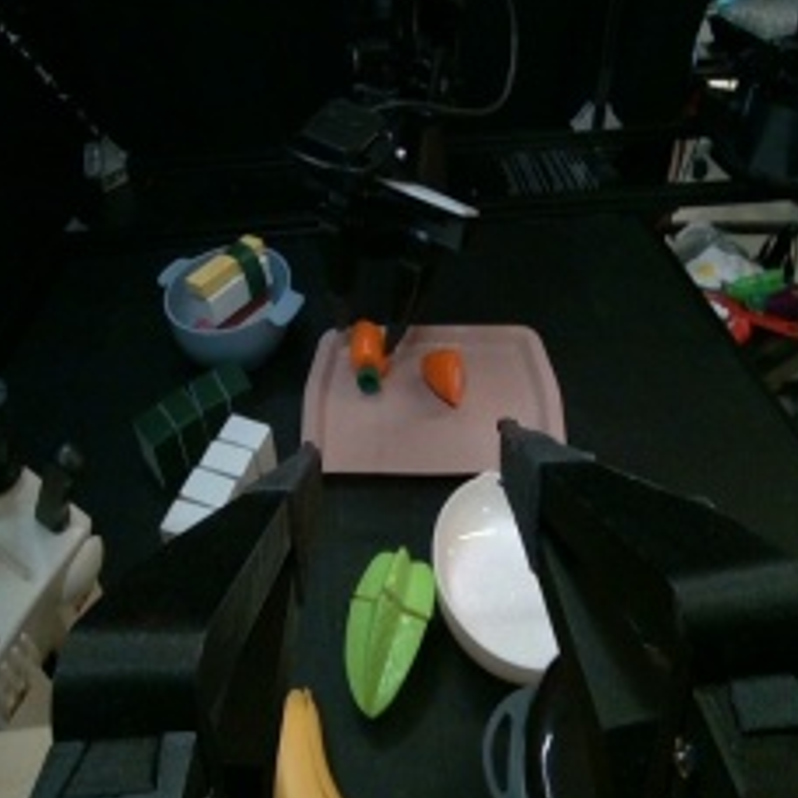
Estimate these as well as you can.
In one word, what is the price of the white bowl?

Unknown

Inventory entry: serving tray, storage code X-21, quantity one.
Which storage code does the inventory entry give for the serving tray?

The storage code given for the serving tray is X-21.

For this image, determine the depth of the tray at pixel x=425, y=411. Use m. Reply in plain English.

The tray at pixel x=425, y=411 sits about 0.48 meters away.

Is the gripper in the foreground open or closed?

The gripper is open.

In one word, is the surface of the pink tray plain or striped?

Plain

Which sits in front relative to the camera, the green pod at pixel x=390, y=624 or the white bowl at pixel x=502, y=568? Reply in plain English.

Looks like the green pod.

